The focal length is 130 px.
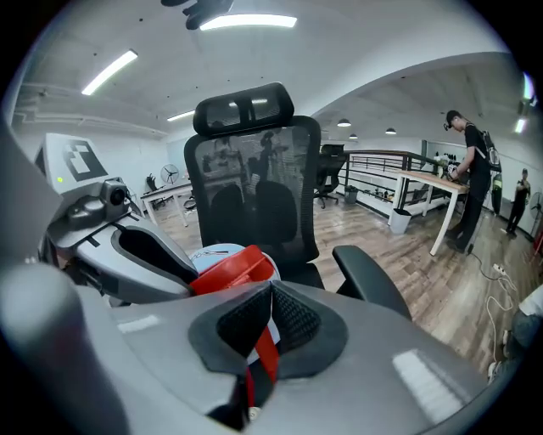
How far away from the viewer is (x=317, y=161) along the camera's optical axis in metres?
0.397

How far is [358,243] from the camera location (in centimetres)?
122.8

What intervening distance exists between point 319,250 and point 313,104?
12.930 feet

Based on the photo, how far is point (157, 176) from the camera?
12.817ft

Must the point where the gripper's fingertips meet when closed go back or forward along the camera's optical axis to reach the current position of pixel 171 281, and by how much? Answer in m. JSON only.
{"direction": "back", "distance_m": 0.018}

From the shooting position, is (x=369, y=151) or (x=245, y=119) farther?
(x=369, y=151)

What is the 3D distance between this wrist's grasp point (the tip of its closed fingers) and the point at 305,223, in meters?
0.359

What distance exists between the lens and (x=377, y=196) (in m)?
1.947

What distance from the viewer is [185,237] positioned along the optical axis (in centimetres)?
171.8

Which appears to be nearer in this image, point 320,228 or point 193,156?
point 193,156

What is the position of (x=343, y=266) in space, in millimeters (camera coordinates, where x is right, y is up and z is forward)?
(164, -110, 261)

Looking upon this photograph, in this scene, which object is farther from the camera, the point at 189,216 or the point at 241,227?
the point at 189,216

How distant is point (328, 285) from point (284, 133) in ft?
3.318

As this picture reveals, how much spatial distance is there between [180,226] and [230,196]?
222.8 centimetres

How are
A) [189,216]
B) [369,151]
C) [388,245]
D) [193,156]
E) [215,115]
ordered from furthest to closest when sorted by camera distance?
[189,216] → [369,151] → [388,245] → [193,156] → [215,115]

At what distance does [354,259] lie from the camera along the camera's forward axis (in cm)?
26.7

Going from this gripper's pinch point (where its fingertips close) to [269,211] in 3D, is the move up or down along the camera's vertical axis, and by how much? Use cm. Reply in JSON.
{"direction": "up", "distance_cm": 7.7}

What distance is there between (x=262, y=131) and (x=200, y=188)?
309 mm

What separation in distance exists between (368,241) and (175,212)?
3883 mm

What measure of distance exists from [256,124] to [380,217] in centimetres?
215.7

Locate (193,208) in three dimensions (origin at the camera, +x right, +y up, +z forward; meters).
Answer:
(-1.915, 0.232, 2.867)

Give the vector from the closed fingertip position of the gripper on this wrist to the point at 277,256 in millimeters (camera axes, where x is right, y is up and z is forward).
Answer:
(33, -97, 387)

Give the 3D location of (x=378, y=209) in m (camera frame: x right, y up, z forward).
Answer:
(1.713, 0.138, 1.696)

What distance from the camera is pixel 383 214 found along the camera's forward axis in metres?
1.609

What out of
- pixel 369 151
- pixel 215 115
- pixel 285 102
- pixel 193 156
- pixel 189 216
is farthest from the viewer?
pixel 189 216

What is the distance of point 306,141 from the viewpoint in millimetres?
381

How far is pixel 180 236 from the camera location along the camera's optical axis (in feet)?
5.741
